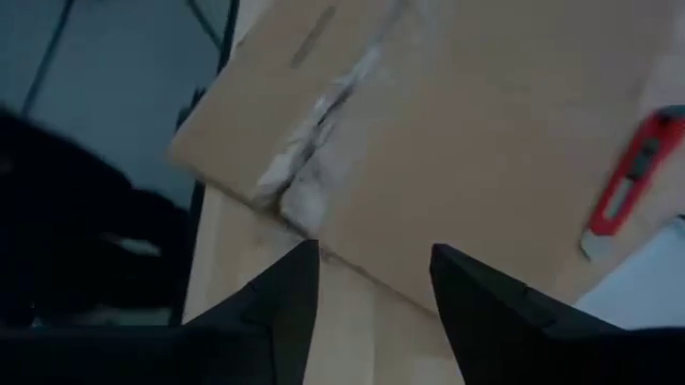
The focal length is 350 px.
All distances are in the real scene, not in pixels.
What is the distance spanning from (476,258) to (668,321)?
0.541ft

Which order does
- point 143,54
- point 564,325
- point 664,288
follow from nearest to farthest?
point 564,325 → point 664,288 → point 143,54

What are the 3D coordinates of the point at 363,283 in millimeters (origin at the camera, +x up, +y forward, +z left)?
(-100, 393, -20)

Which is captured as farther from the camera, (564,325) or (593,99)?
(593,99)

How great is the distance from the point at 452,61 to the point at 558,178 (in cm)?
19.8

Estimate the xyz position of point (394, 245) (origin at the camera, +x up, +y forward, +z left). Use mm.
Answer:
(-57, 397, -56)

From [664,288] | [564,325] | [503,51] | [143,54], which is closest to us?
[564,325]

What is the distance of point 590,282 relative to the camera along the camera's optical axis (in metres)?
0.33

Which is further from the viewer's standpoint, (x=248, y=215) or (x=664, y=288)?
(x=248, y=215)

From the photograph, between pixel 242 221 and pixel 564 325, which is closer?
pixel 564 325

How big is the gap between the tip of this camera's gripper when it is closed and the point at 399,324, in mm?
288

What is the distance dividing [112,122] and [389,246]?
189.9cm

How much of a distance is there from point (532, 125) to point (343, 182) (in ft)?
0.76

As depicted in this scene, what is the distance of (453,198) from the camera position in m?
0.40

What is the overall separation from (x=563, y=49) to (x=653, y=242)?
235 millimetres

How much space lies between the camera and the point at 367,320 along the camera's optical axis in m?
0.38

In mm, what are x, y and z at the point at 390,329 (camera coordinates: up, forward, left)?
(-143, 369, -47)

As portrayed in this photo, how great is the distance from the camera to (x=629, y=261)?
1.073 ft

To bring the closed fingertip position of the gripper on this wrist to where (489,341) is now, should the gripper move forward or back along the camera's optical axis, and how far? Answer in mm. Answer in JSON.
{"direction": "back", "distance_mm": 37}

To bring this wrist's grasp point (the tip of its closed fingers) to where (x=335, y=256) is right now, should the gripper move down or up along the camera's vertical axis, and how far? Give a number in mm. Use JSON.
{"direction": "down", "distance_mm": 54}

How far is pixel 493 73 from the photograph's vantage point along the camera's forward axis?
430 mm

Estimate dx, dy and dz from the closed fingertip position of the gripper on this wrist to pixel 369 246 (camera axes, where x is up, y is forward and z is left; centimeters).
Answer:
(-4.1, 29.6, -1.8)

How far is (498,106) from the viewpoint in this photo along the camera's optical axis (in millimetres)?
416

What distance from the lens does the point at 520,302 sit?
68 millimetres

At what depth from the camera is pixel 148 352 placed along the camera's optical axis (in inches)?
1.41

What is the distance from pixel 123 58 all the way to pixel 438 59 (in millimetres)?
2084

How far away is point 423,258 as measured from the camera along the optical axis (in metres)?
0.38
